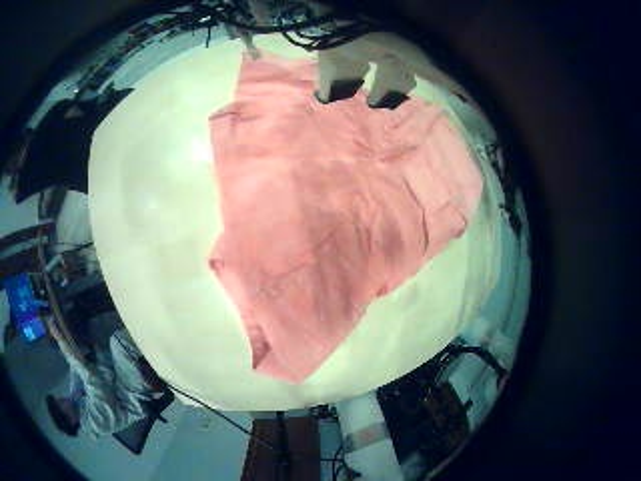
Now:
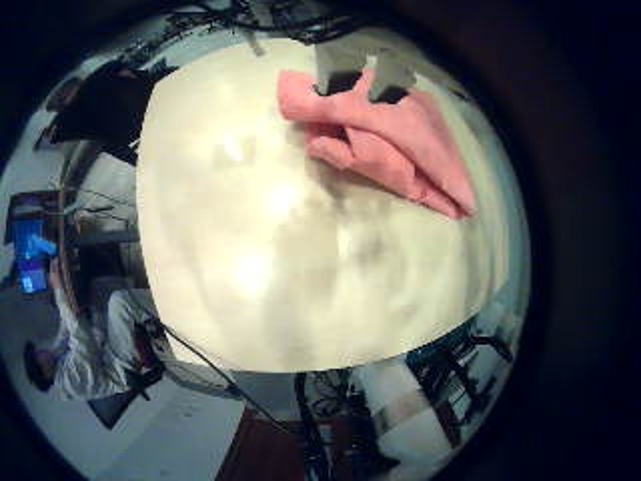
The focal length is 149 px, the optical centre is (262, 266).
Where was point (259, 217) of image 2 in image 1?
[217, 324]
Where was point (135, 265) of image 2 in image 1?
hidden
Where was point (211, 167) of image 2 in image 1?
[159, 272]
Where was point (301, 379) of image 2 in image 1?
[281, 414]
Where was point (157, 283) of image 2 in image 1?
[150, 358]
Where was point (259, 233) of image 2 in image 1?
[220, 336]
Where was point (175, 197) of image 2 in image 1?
[138, 296]
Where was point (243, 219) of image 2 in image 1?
[203, 324]
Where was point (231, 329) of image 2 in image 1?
[219, 391]
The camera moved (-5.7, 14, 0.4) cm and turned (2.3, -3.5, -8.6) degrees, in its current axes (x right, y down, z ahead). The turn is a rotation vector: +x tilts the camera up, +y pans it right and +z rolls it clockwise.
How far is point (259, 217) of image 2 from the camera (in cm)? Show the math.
Same point in image 1: (217, 324)
Lens distortion: small
Corrected for the turn = (217, 324) rotated by (-2.3, 3.5, 8.6) degrees = (218, 323)
Parallax in y = 323 - 217 = 106 px
Pixels from centre = 323 - 266 = 57 px
Depth = (focal length · move down - pixels from centre · move ahead) / parallax = (149 · 14 - 57 · 0.4) / 106 = (2086 - 22.8) / 106 = 2063.2 / 106 = 19.5 cm
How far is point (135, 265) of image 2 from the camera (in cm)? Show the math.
Same point in image 1: hidden, so can't triangulate
Estimated depth ≈ 124.7 cm
